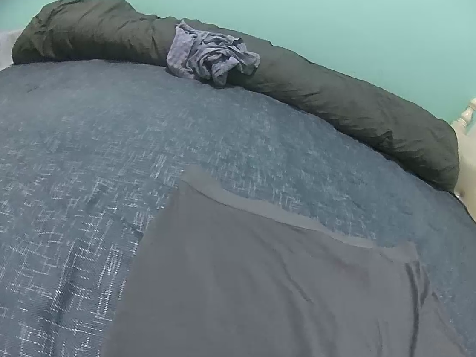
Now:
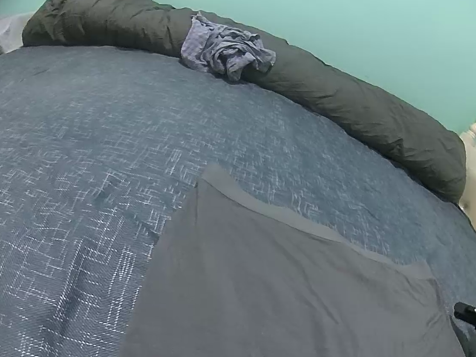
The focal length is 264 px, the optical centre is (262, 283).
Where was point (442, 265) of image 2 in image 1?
[434, 252]
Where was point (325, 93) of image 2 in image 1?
[311, 90]
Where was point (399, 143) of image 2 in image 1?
[388, 135]
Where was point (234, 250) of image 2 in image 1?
[213, 244]
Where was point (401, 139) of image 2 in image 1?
[390, 131]
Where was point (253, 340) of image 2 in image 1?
[230, 324]
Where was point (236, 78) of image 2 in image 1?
[222, 83]
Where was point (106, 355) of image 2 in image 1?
[96, 340]
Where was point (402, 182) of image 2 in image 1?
[393, 173]
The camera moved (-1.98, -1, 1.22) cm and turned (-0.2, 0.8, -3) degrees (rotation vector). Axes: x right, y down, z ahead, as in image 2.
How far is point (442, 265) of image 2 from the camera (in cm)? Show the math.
Match in image 1: (434, 252)
Lens distortion: too large to triangulate
Depth ≈ 45.0 cm
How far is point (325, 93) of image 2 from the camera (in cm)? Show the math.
Match in image 1: (311, 90)
Lens distortion: too large to triangulate
Depth ≈ 63.2 cm
